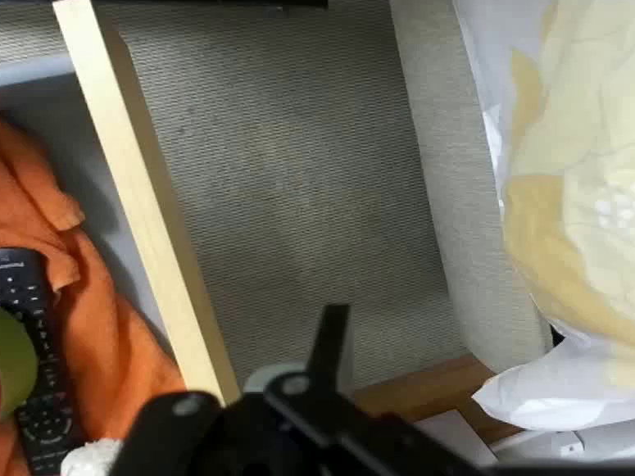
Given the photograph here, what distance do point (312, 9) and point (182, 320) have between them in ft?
2.74

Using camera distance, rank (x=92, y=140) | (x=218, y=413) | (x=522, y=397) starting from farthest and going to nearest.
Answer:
(x=522, y=397) → (x=92, y=140) → (x=218, y=413)

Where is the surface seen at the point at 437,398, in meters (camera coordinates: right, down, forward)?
(0.259, 0.349, 1.271)

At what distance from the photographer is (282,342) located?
1.21 metres

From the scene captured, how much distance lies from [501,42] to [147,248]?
0.43m

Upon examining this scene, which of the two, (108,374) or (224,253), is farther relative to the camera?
(224,253)

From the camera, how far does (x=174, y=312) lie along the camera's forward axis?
1.453 ft

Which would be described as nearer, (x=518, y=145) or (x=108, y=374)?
(x=108, y=374)

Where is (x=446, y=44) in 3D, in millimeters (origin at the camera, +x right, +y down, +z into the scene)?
(163, -243, 751)

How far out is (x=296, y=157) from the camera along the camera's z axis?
1156 millimetres

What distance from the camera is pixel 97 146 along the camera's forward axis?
59.1 centimetres

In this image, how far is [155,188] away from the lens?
1.363 feet

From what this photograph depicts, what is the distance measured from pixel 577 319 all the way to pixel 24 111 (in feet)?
2.01

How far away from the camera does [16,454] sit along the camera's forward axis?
588 mm

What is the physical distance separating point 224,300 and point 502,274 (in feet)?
1.85

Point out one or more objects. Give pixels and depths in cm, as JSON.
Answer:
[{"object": "green bowl", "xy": [19, 354], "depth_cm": 52.4}, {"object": "remote", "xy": [48, 375], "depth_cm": 56.7}, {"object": "orange cloth", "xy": [108, 351], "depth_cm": 59.2}]

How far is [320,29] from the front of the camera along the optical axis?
1132mm

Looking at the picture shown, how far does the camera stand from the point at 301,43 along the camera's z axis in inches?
44.48
